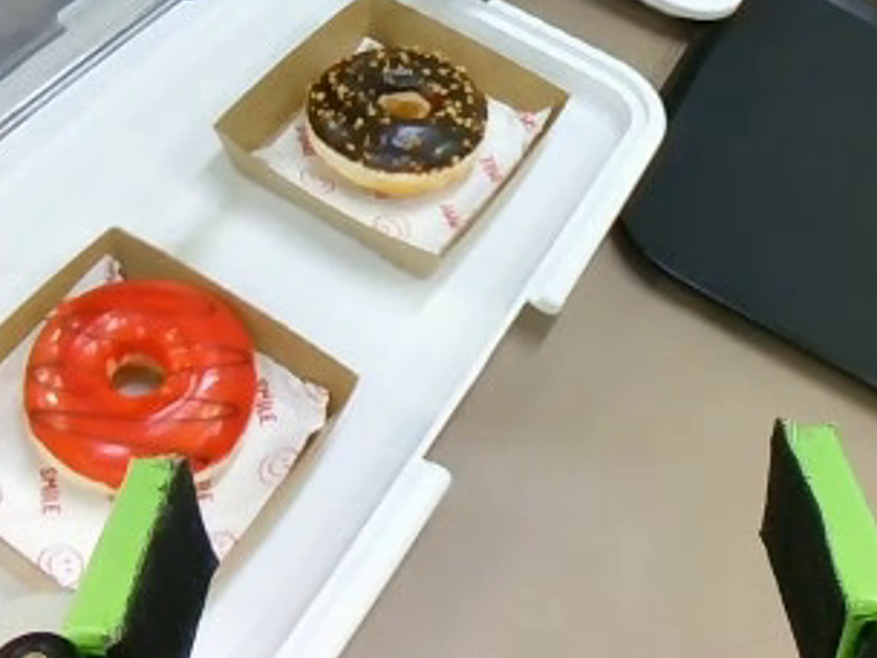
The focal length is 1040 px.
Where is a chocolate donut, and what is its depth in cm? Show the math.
Position in the image: (399, 119)
Endpoints: (307, 121), (486, 121)
Span in pixels = 486 - 307 = 179 px
Actual span ≈ 9.1 cm
Depth = focal length · actual span / span in pixels = 1040 · 9.1 / 179 = 52.9 cm
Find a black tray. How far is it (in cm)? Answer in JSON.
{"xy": [846, 186], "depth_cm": 59.9}
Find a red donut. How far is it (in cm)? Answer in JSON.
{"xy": [186, 402], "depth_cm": 38.6}
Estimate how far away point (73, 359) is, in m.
0.386
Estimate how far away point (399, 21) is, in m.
0.576
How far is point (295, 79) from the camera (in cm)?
53.4
